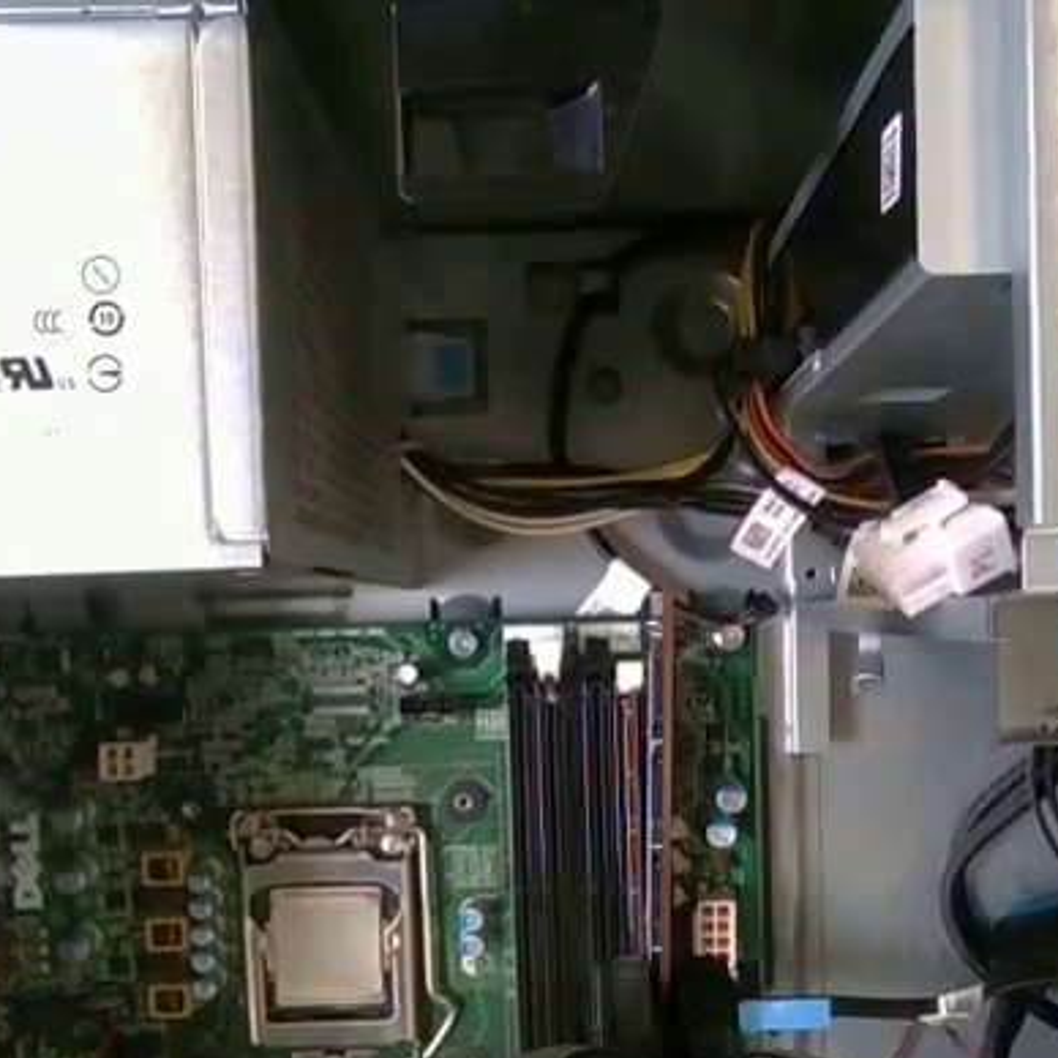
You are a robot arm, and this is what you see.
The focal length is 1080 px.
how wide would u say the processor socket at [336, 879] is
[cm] approx. 4.7 centimetres
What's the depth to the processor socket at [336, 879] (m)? approx. 0.292 metres
